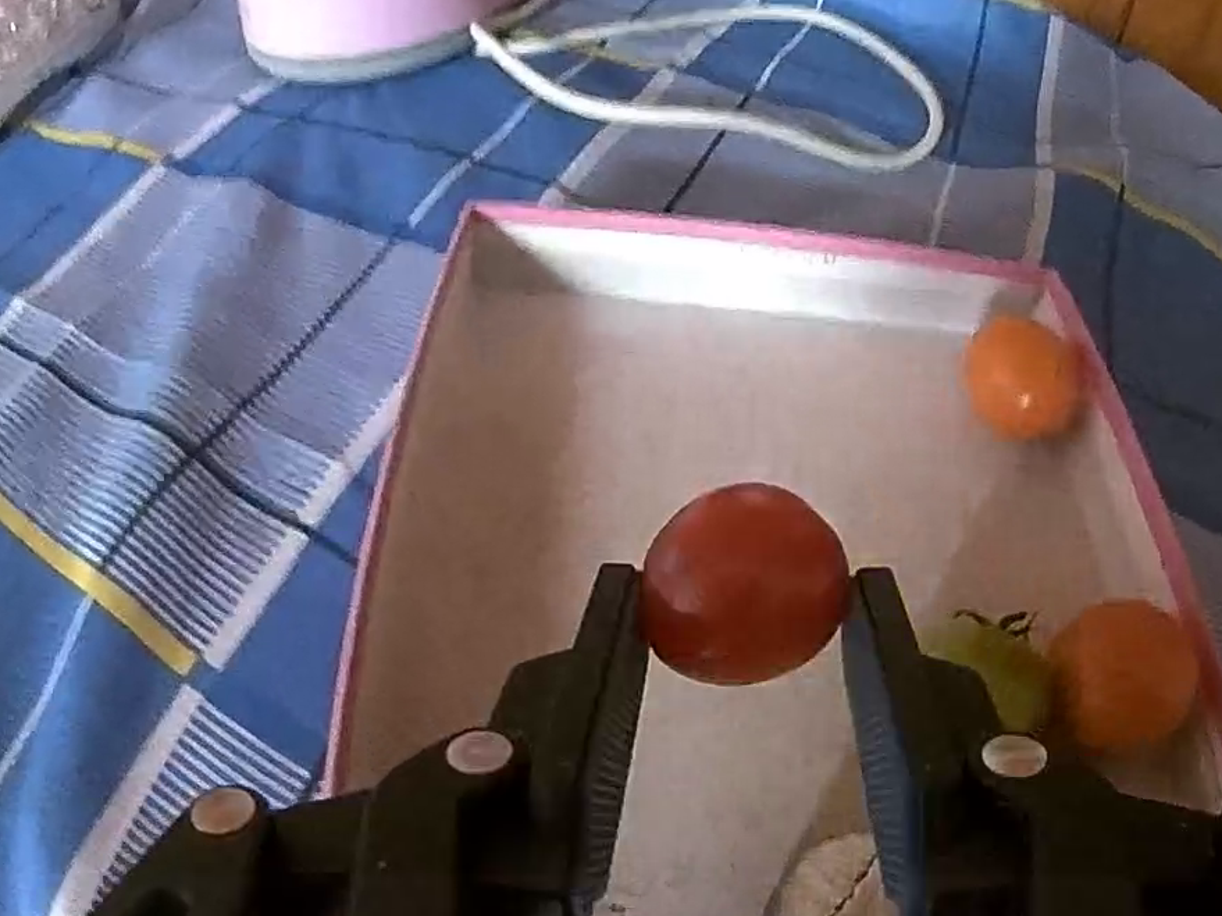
The physical width of the red fruit at column 744, row 585 comes out to 28 millimeters.
The depth of the red fruit at column 744, row 585 is 110 millimeters.
